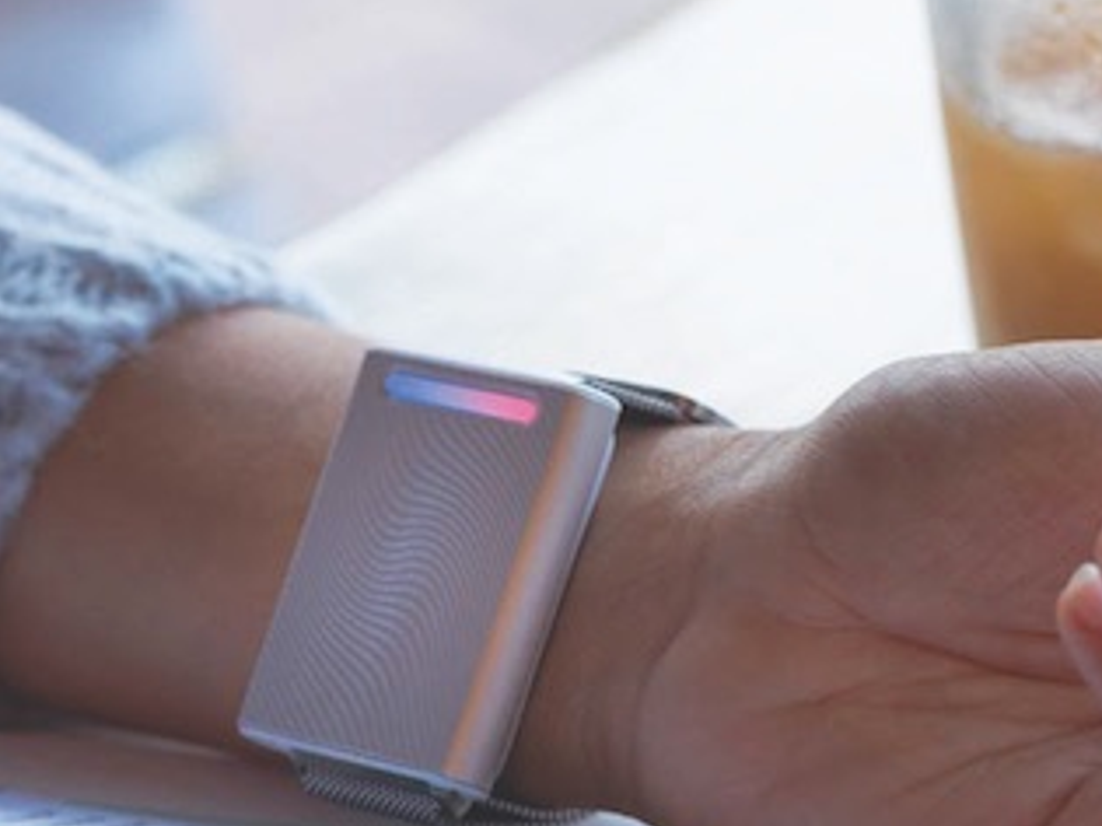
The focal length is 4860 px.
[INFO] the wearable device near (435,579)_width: 3.3 centimetres
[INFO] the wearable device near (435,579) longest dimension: 5.8 centimetres
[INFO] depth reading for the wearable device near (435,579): 60.4 centimetres
